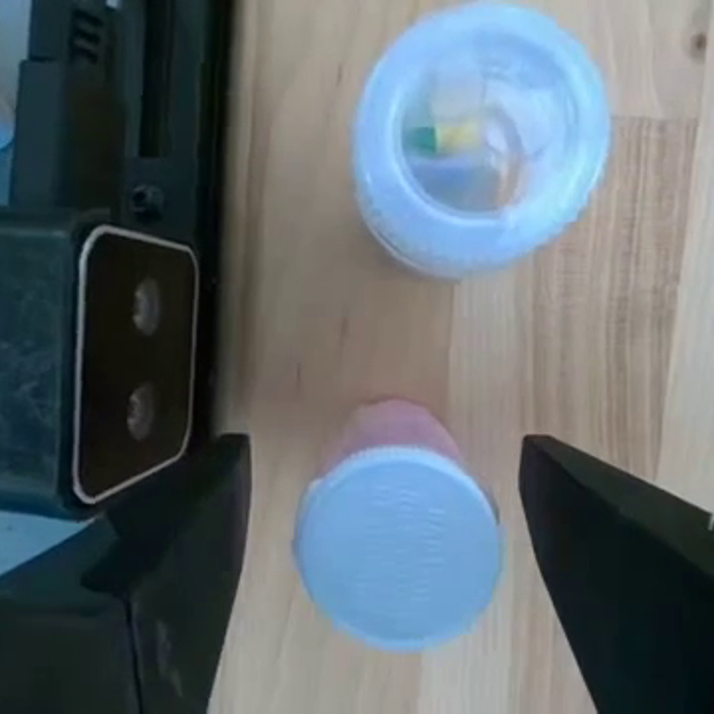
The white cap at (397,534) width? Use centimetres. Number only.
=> 2.5
